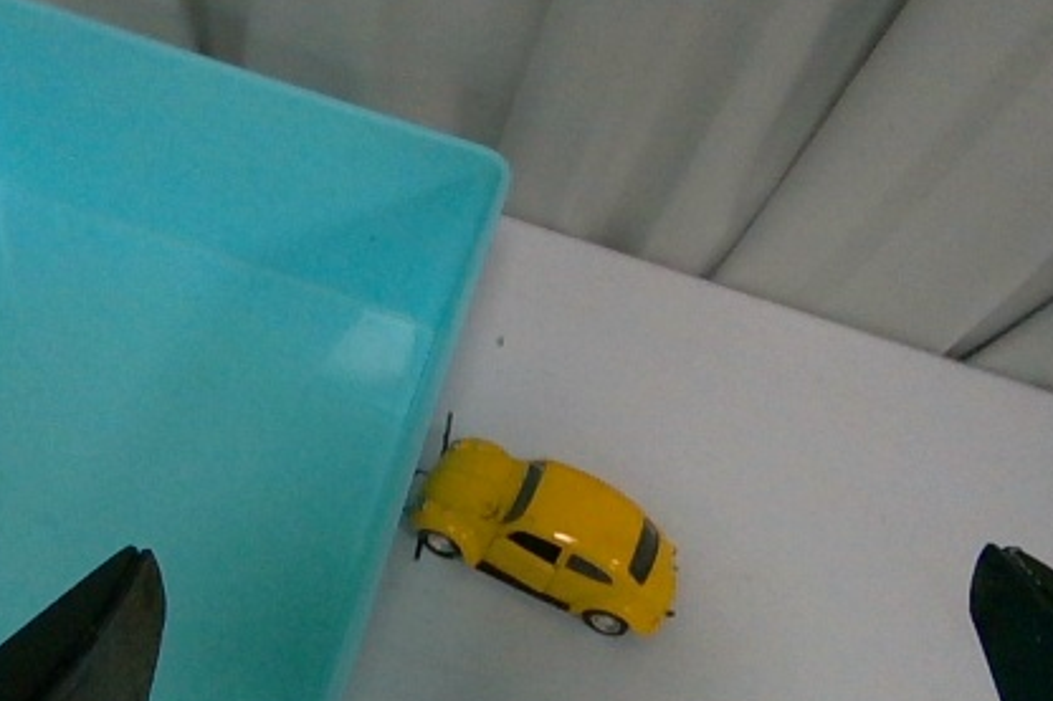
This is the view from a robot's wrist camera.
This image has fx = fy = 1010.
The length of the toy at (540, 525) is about 10.5 cm.
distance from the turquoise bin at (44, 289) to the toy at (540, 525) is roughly 23.8 cm
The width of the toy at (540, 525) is 5.1 cm.
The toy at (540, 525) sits 37.8 cm from the camera.
